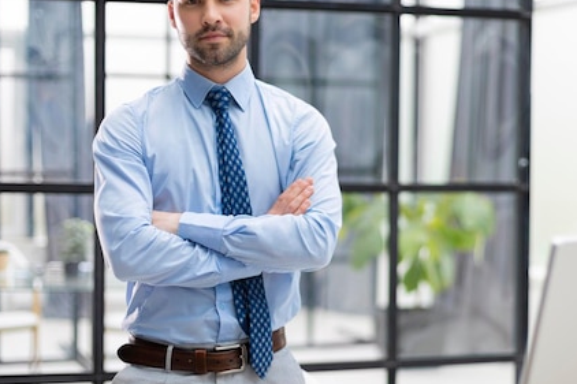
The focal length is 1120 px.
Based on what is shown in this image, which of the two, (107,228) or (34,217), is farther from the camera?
(34,217)

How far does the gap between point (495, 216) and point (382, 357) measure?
54 cm

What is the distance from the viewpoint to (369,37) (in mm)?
3192

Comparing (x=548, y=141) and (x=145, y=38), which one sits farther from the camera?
(x=548, y=141)

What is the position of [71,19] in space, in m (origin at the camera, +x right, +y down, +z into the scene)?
(-0.57, -0.46, 2.99)

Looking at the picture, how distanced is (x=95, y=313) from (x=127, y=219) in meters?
0.74

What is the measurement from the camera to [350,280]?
3230 millimetres

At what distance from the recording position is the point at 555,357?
1416 millimetres

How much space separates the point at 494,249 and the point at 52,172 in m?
1.30

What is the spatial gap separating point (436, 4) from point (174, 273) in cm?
130

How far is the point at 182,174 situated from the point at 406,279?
3.40 feet

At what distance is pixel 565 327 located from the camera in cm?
141

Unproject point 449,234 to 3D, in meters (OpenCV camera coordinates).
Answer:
(0.47, 0.12, 3.29)

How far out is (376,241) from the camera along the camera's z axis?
3225 mm

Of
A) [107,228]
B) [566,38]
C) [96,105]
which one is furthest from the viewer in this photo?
[566,38]

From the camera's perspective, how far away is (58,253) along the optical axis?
10.1 feet

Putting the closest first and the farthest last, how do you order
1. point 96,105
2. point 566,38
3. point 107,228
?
1. point 107,228
2. point 96,105
3. point 566,38

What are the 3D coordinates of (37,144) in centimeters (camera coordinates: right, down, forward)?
(-67, -13, 300)

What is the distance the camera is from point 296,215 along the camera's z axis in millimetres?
2457

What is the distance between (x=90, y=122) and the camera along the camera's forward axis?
3.01m

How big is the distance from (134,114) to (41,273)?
0.76 m

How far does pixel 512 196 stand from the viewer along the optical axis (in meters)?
3.34

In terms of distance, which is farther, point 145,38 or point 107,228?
point 145,38
